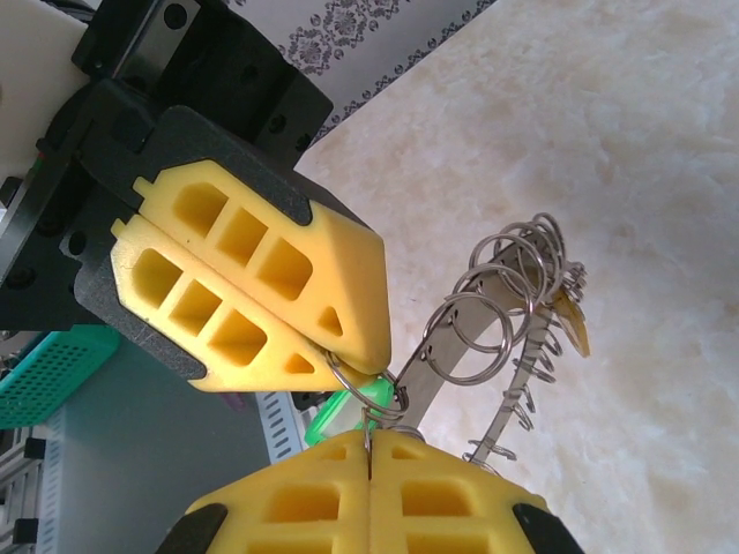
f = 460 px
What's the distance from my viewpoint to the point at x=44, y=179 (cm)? About 10.8 centimetres from the camera.
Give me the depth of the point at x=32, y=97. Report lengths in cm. Depth: 10.7 centimetres.
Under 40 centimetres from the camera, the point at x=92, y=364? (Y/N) N
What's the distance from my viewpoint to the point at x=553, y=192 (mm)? Roughly 424 millimetres.
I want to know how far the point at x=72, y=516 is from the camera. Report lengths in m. About 0.565 metres.
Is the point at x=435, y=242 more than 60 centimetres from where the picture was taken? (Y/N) N
